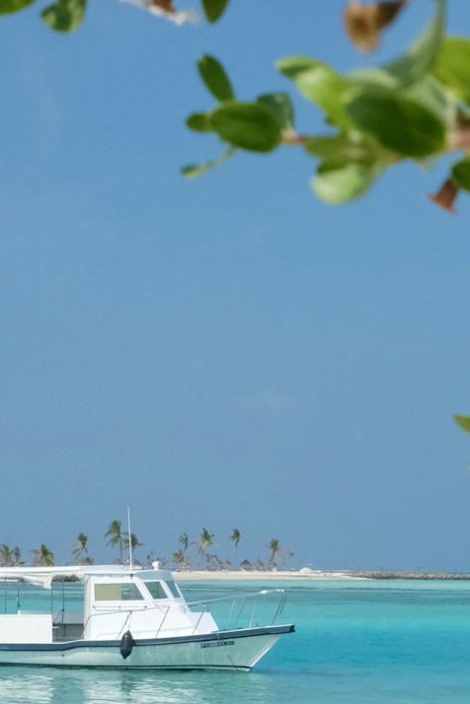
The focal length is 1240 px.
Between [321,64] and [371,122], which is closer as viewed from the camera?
[371,122]

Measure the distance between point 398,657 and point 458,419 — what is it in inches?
1862

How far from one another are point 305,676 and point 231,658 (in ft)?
14.5

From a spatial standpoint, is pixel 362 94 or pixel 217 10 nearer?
pixel 362 94

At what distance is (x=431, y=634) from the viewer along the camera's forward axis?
207ft

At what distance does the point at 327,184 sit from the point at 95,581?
31.9 metres

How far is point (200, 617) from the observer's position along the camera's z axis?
33.2m

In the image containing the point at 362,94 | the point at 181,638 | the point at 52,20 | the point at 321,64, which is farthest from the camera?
the point at 181,638

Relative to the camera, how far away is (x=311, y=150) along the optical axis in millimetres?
990

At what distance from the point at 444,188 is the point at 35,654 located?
33.8 metres

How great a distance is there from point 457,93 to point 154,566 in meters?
31.8

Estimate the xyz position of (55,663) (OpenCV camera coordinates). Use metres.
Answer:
(-4.83, 8.39, 33.23)

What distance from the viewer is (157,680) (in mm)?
32283

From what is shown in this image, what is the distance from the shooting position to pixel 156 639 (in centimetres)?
3147

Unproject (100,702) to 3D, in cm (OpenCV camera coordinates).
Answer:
(-313, 813, 2862)

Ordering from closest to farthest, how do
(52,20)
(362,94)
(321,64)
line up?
(362,94)
(321,64)
(52,20)

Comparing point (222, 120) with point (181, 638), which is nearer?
point (222, 120)

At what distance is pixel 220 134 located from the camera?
40.0 inches

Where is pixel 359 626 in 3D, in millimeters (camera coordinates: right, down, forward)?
(6862, 15161, 68660)

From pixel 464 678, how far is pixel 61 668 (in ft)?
42.6

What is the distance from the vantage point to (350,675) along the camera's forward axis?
38.3 metres

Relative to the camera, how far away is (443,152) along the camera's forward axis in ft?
2.53

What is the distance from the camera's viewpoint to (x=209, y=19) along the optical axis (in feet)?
3.78
